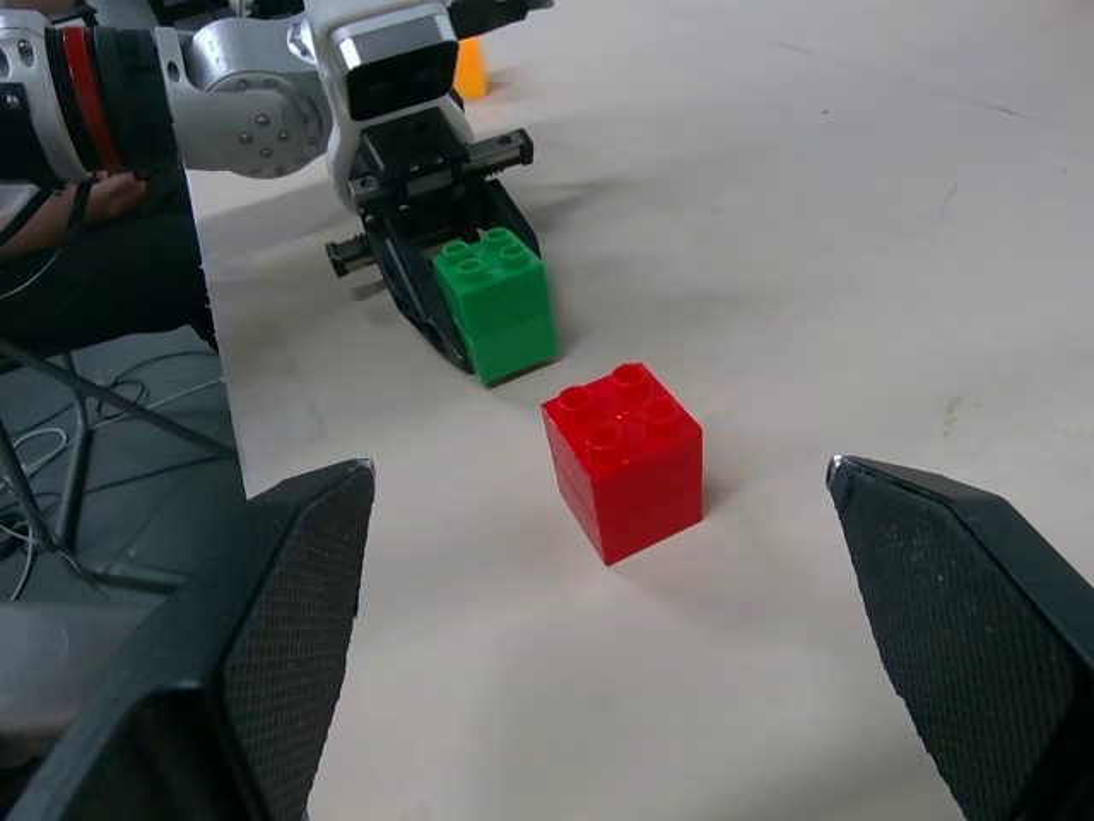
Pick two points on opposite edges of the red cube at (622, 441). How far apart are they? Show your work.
Physical span ≈ 4.5 cm
Endpoints: (593, 381), (667, 535)
Span in pixels = √((667 − 593)² + (535 − 381)²) = 171 px
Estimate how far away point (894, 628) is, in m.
0.09
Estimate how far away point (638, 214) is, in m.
0.31
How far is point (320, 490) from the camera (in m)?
0.08
